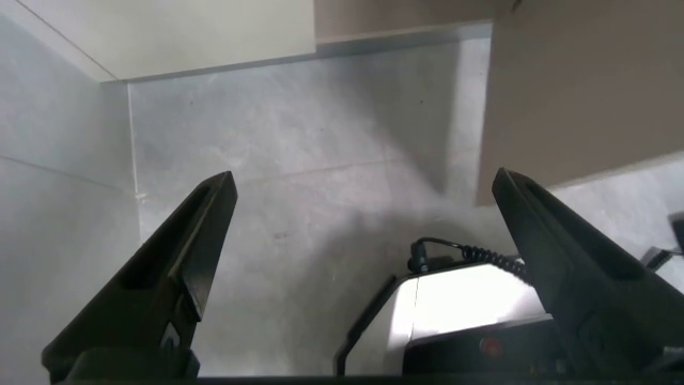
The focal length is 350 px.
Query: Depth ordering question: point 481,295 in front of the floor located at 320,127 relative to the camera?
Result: Yep.
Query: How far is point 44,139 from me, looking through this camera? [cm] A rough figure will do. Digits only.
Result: 53
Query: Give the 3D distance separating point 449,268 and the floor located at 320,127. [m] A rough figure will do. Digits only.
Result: 0.44
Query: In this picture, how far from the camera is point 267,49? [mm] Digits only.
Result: 666
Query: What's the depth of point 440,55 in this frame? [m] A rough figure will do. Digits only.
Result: 0.83
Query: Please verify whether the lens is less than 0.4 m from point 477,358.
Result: Nope.
